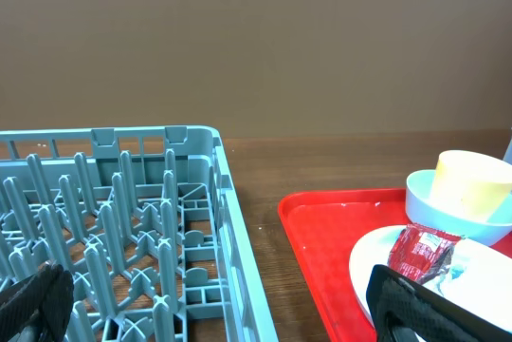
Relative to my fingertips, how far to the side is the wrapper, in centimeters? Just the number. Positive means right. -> 19.3
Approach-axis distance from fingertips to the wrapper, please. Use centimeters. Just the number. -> 15.9
